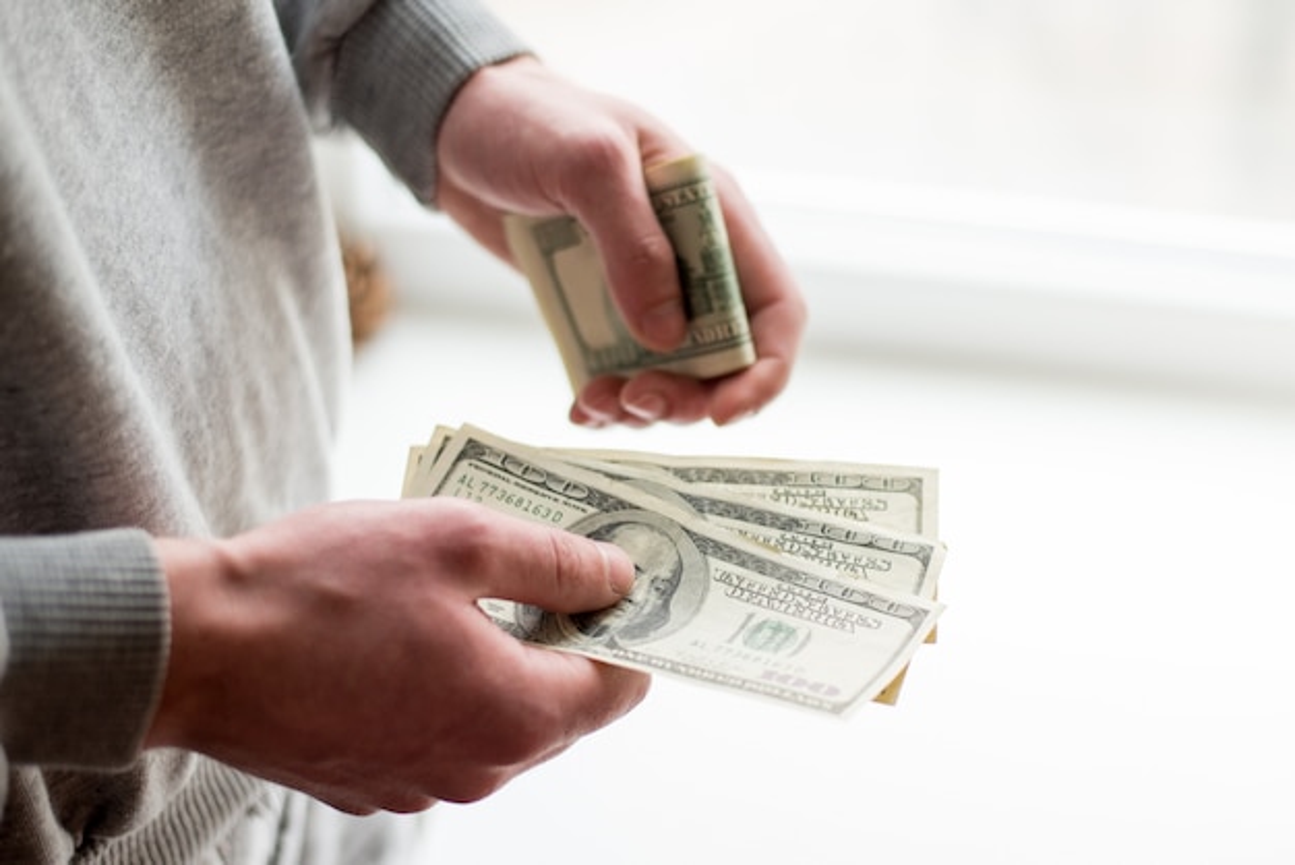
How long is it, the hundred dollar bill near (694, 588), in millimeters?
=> 143 mm.
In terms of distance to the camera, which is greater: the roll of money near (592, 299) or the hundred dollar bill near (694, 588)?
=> The roll of money.
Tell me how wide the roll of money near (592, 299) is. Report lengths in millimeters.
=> 68 mm.
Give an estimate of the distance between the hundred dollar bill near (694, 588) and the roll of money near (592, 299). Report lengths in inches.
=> 6.9 in.
